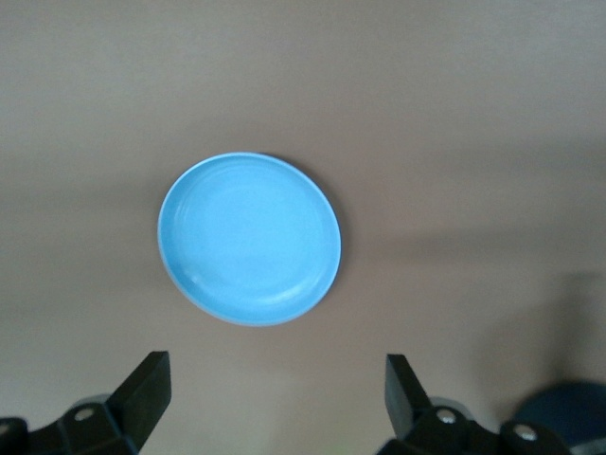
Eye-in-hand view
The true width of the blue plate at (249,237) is 20.1 cm.
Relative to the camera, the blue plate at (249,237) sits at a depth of 40.9 cm.
